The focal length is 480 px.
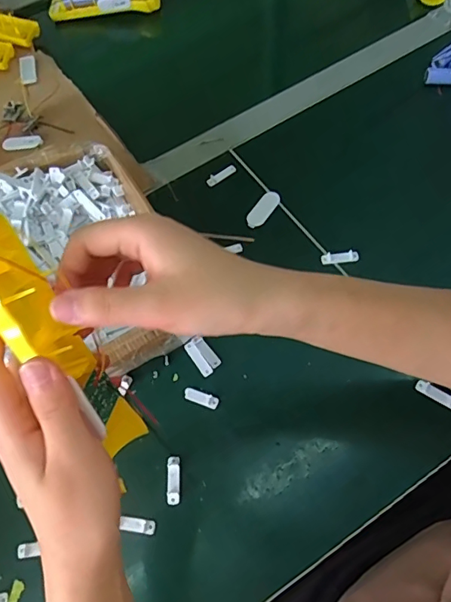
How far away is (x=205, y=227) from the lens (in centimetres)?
52.3

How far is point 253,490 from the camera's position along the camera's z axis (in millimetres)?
399

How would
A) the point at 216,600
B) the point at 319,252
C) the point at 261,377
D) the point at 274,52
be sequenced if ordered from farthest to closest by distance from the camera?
the point at 274,52 > the point at 319,252 > the point at 261,377 > the point at 216,600

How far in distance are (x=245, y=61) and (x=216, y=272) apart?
0.998m

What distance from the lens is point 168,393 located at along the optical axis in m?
0.439

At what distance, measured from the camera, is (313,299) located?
261 millimetres

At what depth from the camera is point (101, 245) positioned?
0.254 metres

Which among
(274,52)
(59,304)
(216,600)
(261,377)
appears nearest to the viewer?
(59,304)

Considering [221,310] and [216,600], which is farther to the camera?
[216,600]

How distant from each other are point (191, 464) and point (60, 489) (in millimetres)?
191

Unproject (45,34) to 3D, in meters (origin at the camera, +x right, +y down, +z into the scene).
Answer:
(-0.275, -0.408, 0.733)

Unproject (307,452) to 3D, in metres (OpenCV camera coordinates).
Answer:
(0.070, 0.128, 0.405)

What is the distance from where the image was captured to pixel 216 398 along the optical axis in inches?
17.00

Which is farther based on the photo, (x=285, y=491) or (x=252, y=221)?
(x=252, y=221)

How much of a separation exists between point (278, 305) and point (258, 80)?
1014mm

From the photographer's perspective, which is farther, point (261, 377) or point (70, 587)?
point (261, 377)

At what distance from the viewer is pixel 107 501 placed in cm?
24.5

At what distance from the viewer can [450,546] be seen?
41.0 centimetres

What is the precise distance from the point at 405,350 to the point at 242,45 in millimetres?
973

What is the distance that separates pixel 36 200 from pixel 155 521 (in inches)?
12.12

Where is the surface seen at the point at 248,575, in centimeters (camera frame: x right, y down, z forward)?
(1.8, 21.6, 37.6)

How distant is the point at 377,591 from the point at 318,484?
0.343ft

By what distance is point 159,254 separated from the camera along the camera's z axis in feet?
0.801
